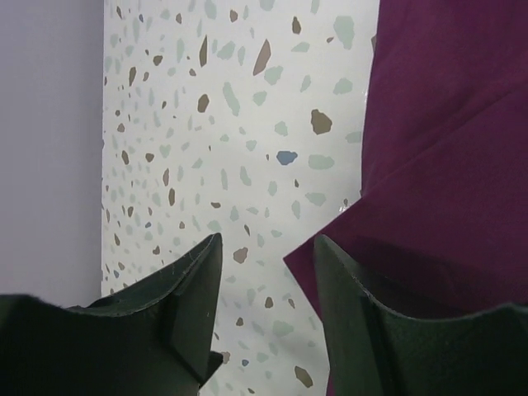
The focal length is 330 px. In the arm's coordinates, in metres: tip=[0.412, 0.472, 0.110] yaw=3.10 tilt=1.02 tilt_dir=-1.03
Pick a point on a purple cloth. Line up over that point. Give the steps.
Purple cloth: at (437, 222)
Going straight down, the gripper lands at: (357, 221)
Gap right in the picture ≈ 0.060 m
Gap up in the picture ≈ 0.009 m
Picture right, in the arm's axes = (cos(yaw), sin(yaw)) = (cos(3.10), sin(3.10)) = (-0.999, 0.042)
Picture up, in the arm's axes = (-sin(yaw), cos(yaw)) = (-0.042, -0.999)
Move = gap right * picture right + gap up * picture up = 0.060 * (-0.999, 0.042) + 0.009 * (-0.042, -0.999) = (-0.060, -0.006) m
Goal = tip + move = (0.412, 0.472) + (-0.060, -0.006) = (0.352, 0.466) m
Distance to move = sqrt((-0.060)^2 + (-0.006)^2) = 0.060 m
Already lined up (within 0.02 m)? 0.060 >= 0.02, so no
